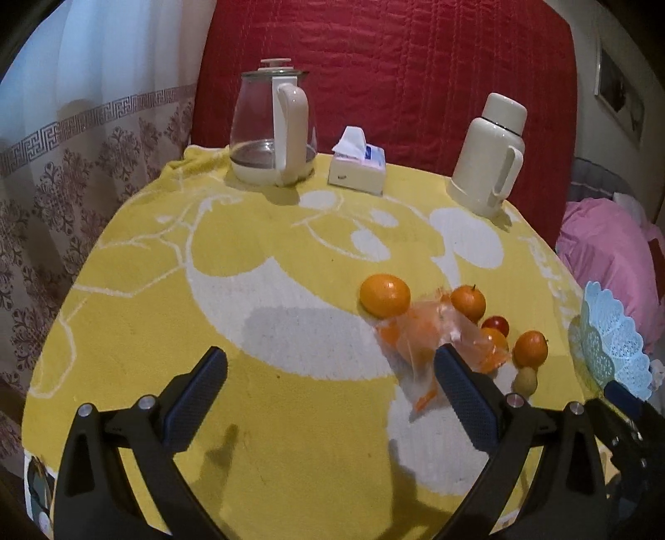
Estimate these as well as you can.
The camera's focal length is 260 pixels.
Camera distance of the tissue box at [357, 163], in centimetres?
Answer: 38.5 centimetres.
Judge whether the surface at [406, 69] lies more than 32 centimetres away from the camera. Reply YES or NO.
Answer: YES.
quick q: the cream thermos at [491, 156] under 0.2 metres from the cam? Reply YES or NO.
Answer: NO.
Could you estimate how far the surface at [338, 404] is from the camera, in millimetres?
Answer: 165 millimetres.
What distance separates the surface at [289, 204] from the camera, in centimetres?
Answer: 34.5 centimetres.
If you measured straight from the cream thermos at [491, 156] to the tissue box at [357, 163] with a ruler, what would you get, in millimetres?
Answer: 253 millimetres.
